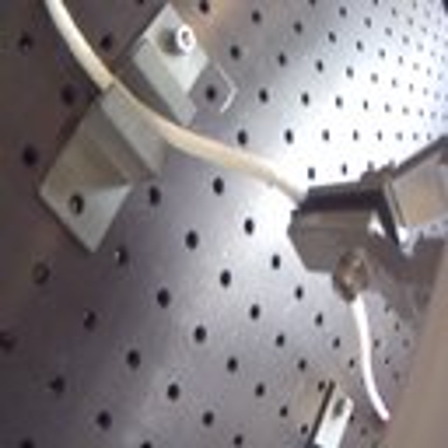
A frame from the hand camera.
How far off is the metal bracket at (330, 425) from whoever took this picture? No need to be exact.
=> Roughly 9 inches from the viewpoint.
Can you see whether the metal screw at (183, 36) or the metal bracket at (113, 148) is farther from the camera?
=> The metal screw is deeper.
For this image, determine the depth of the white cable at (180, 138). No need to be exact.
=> About 5 inches.
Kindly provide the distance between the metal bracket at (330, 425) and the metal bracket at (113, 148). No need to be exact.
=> Close to 8 inches.
